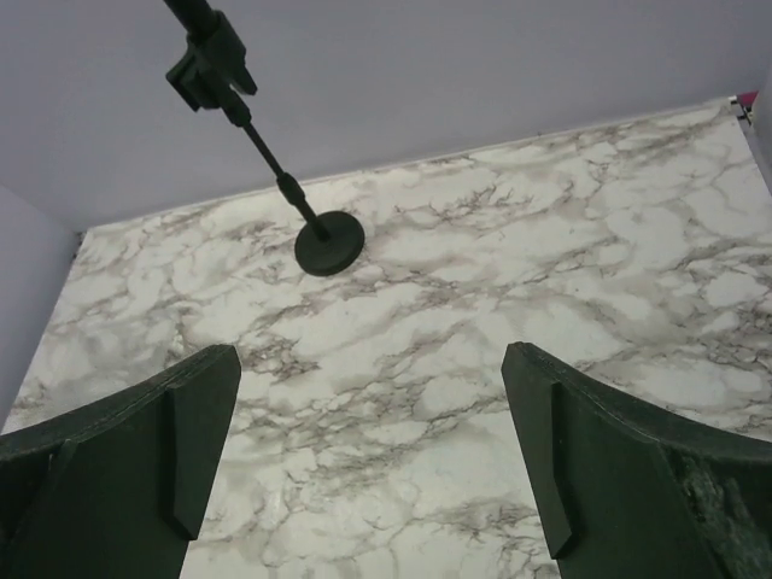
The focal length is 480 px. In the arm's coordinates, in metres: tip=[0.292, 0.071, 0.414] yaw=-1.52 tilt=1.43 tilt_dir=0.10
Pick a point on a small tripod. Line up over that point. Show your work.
Small tripod: pixel (210, 69)
Where the gripper would land: (505, 509)
Error right in the image ≈ -0.189 m
Error up in the image ≈ 0.346 m
Image right, in the arm's axes = (cos(yaw), sin(yaw)) = (cos(-1.52), sin(-1.52)) = (0.051, -0.999)
Image up, in the arm's axes = (-sin(yaw), cos(yaw)) = (0.999, 0.051)
Move = error right × image right + error up × image up = -0.189 × (0.051, -0.999) + 0.346 × (0.999, 0.051) = (0.336, 0.206) m
Goal = tip + move = (0.292, 0.071) + (0.336, 0.206) = (0.628, 0.277) m
Length of the move = √(0.336² + 0.206²) = 0.394 m
Lined up before the move (within 0.02 m)? 0.394 ≥ 0.02, so no
